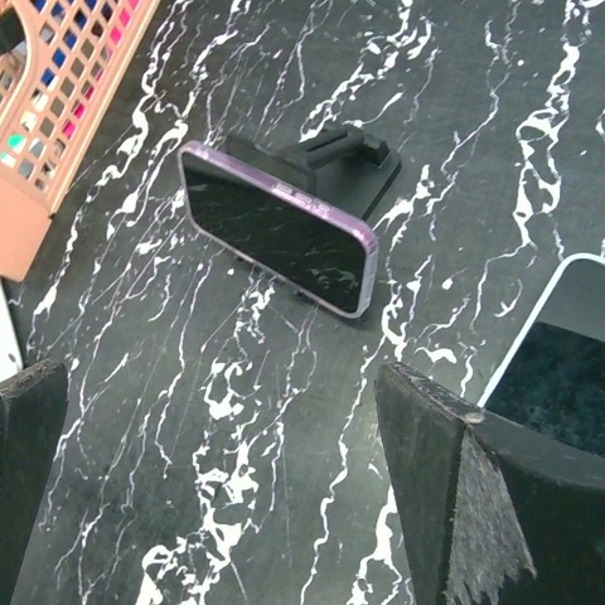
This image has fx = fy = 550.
Assume the white-cased phone @ (595,353) stays where it is. Does the gripper need to move right to align with it?
a) No
b) Yes
b) Yes

Which way, left or right, should the purple phone @ (277,227) be dragged across the image to reach the white-cased phone @ (595,353)?
a) left
b) right
b) right

To get to the white-cased phone @ (595,353), what vertical direction in the photo does the purple phone @ (277,227) need to move in?
a) up
b) down
b) down

